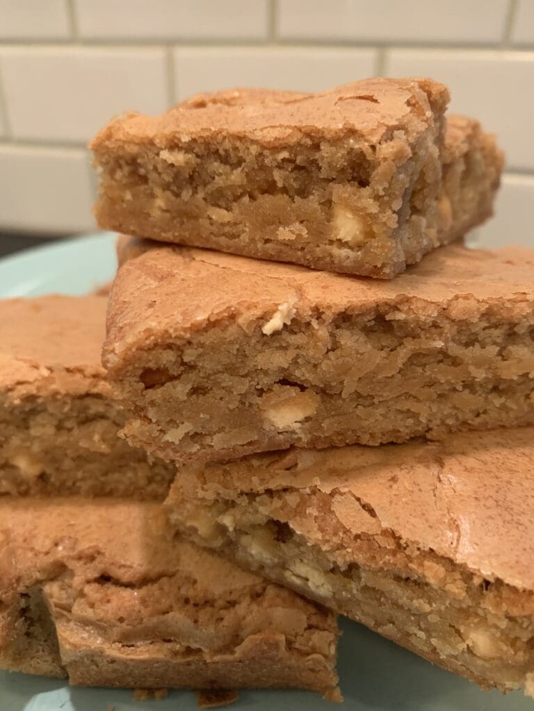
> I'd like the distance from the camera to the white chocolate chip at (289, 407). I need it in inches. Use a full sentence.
From the lens, the white chocolate chip at (289, 407) is about 6.9 in away.
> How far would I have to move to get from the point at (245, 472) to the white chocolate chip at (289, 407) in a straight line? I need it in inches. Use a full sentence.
The segment joining the point at (245, 472) and the white chocolate chip at (289, 407) has a length of 0.6 in.
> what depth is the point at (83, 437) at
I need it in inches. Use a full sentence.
Seen from the camera, the point at (83, 437) lies at a depth of 7.6 in.
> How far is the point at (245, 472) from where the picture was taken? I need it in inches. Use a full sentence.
In this image, the depth of the point at (245, 472) is roughly 7.0 in.
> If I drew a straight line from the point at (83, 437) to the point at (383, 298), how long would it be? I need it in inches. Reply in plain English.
Straight-line distance, the point at (83, 437) to the point at (383, 298): 2.6 in.
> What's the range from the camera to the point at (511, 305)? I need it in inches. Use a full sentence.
The point at (511, 305) lies at roughly 6.8 in from the camera.
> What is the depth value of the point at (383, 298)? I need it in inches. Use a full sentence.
In this image, the depth of the point at (383, 298) is roughly 6.6 in.
